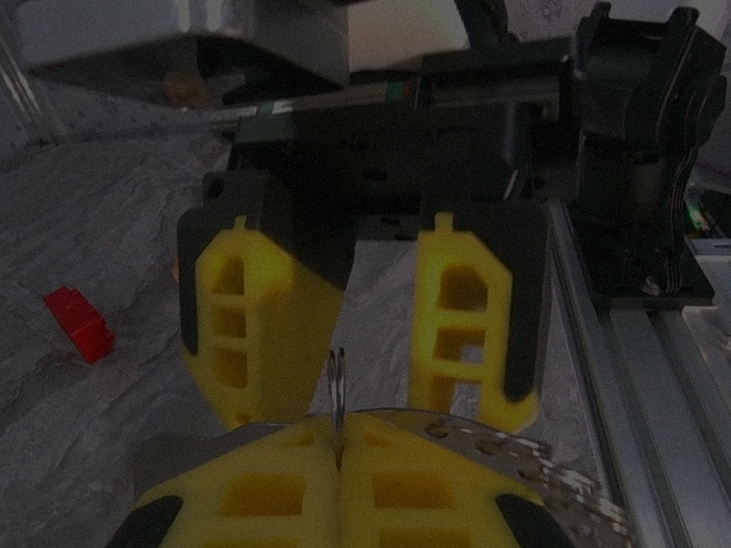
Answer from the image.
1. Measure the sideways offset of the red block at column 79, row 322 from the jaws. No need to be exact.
Left by 18 centimeters
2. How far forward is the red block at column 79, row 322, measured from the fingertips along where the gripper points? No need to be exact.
23 centimeters
